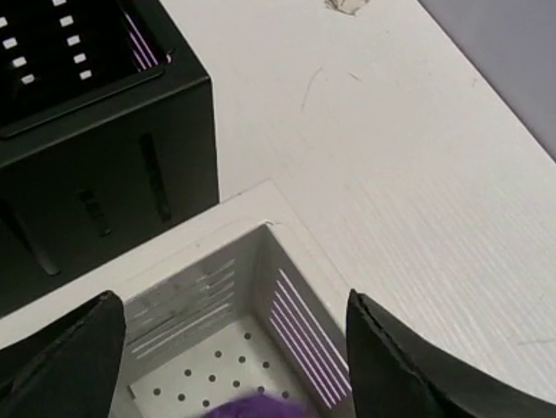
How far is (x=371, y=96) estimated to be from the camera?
39.2 centimetres

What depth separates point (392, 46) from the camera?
414 mm

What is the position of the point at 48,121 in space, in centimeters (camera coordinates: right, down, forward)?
(-8.6, -3.3, 21.0)

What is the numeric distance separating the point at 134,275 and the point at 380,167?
220 millimetres

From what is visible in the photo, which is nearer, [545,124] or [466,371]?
[466,371]

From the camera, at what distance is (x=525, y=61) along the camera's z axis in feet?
1.209

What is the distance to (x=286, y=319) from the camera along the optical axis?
0.239m

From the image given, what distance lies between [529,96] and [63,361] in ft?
1.172

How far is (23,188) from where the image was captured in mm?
215

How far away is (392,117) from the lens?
1.264 ft

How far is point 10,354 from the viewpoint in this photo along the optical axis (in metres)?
0.097

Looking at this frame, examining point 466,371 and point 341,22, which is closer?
point 466,371

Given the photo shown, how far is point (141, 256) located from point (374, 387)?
0.099m

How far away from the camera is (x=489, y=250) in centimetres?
34.4

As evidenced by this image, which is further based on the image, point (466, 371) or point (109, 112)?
point (109, 112)

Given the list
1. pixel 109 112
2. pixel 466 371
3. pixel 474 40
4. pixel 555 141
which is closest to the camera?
pixel 466 371

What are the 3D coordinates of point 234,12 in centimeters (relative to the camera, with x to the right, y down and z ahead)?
(-3.2, -14.4, 42.1)

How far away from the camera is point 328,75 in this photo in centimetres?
39.8

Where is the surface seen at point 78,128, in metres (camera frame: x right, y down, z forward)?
(-0.075, -0.030, 0.210)

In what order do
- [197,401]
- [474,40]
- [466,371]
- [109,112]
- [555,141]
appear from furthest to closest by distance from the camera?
[474,40]
[555,141]
[197,401]
[109,112]
[466,371]

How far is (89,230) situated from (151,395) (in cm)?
8.8

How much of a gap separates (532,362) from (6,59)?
0.321 metres

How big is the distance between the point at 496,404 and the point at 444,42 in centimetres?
38.3
